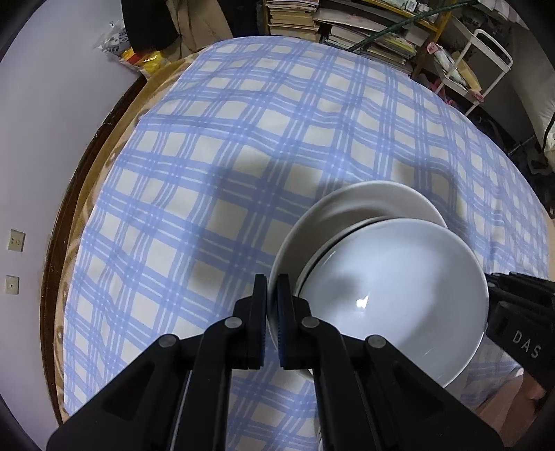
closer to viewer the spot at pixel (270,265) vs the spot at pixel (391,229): the spot at pixel (391,229)
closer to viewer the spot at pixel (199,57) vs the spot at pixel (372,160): the spot at pixel (372,160)
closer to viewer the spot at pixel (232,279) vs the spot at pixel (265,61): the spot at pixel (232,279)
